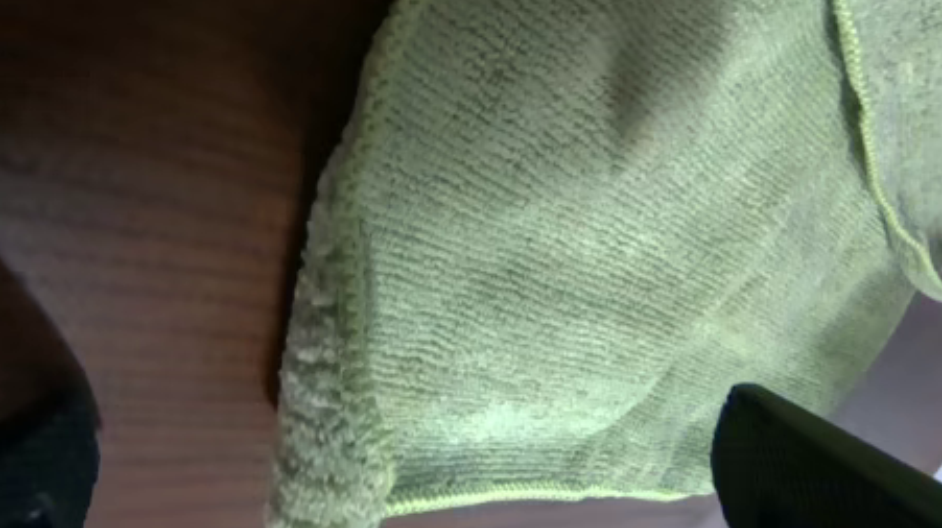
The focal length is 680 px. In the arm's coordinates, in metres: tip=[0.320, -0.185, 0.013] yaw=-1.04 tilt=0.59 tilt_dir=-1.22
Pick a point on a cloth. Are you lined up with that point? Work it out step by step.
Cloth: pixel (648, 197)
Spot straight below the gripper: (379, 414)
Offset right in the image ≈ 0.078 m
Offset up in the image ≈ 0.001 m
Image right, in the arm's axes = (cos(yaw), sin(yaw)) = (cos(-1.04), sin(-1.04)) = (0.506, -0.862)
Image up, in the arm's axes = (-sin(yaw), cos(yaw)) = (0.862, 0.506)
Move = offset right × image right + offset up × image up = 0.078 × (0.506, -0.862) + 0.001 × (0.862, 0.506) = (0.040, -0.067) m
New position = tip + move = (0.320, -0.185) + (0.040, -0.067) = (0.360, -0.252) m
Distance to move = √(0.040² + (-0.067)²) = 0.078 m
Lined up (within 0.02 m)? 0.078 ≥ 0.02, so no
